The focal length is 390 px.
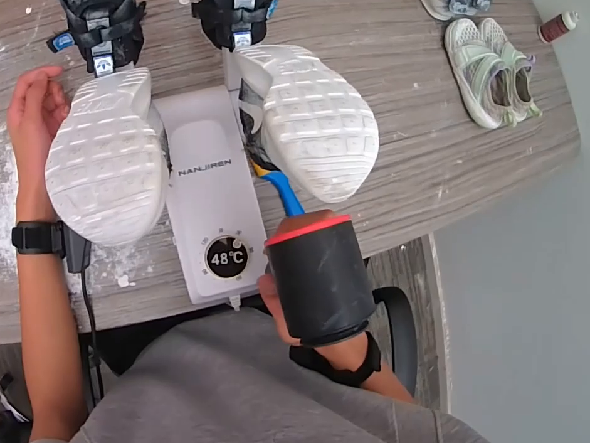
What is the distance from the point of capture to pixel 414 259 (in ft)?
4.826

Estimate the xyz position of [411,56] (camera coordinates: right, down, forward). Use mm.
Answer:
(189, -242, 535)

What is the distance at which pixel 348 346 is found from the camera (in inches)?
15.23

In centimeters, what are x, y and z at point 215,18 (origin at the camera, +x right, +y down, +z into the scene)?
(-6.7, -18.2, 30.6)

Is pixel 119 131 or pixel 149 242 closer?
pixel 119 131

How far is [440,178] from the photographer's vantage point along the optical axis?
54.2cm

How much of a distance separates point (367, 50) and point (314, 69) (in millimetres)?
276

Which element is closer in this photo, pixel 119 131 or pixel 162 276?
pixel 119 131

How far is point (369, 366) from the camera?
0.392 metres

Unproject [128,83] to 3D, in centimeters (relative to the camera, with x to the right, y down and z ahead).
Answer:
(-12.5, -10.4, 26.0)

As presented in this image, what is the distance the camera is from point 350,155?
0.231 metres

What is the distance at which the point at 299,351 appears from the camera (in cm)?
43.9

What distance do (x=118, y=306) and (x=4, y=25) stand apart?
42.3 cm

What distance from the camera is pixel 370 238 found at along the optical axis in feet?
1.660

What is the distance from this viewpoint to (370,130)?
0.245 m

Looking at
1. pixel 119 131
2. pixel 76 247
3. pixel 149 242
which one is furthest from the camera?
pixel 149 242

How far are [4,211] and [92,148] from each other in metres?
0.291

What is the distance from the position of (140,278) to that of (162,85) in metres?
0.244

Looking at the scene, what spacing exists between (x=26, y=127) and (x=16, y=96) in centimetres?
5.3

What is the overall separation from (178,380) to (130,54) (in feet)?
1.124

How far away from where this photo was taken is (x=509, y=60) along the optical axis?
1.697ft

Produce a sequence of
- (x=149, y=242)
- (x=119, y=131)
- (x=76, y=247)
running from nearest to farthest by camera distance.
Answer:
(x=119, y=131)
(x=76, y=247)
(x=149, y=242)

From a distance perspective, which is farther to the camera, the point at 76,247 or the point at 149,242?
the point at 149,242
